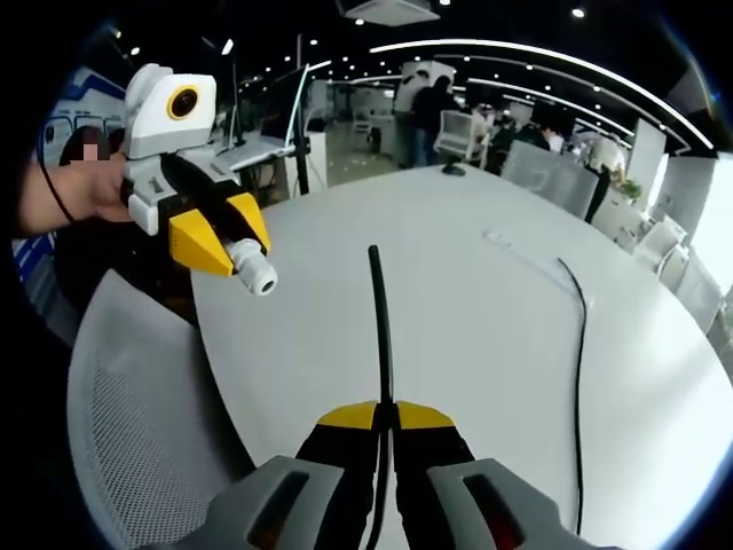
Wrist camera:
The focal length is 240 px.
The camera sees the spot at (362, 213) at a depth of 0.56 m.
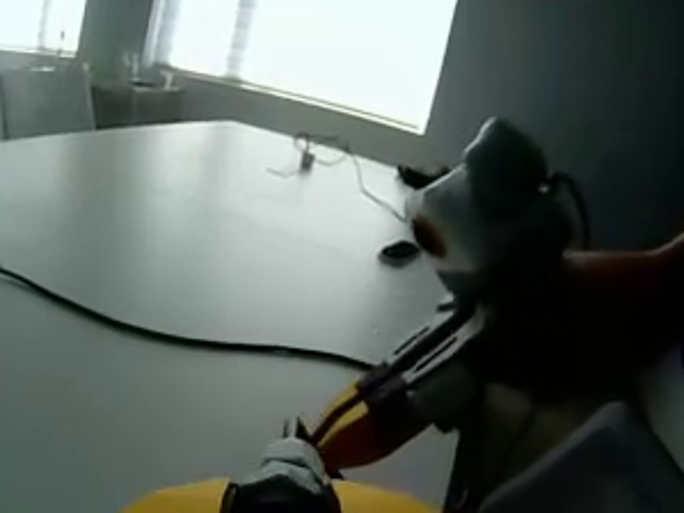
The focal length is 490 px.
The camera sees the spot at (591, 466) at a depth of 0.28 m.
